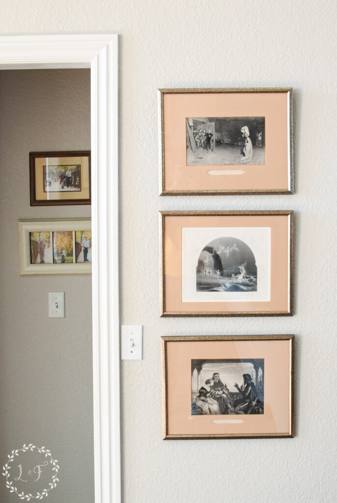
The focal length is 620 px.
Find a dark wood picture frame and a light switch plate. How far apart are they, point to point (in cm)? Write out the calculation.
Dark wood picture frame: pixel (184, 411), depth ~ 210.7 cm
Light switch plate: pixel (131, 342), depth ~ 210.5 cm
Gap across the image ~ 29.3 cm
Depth gap = 210.7 - 210.5 = 0.2 cm
Total distance = sqrt(gap across the image**2 + depth gap**2) = sqrt(29.3**2 + 0.2**2) = 29.3 cm
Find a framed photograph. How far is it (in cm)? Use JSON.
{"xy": [226, 142], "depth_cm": 208.2}
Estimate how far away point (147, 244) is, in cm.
210.7
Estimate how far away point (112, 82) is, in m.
2.072
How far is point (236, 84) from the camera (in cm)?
208.4
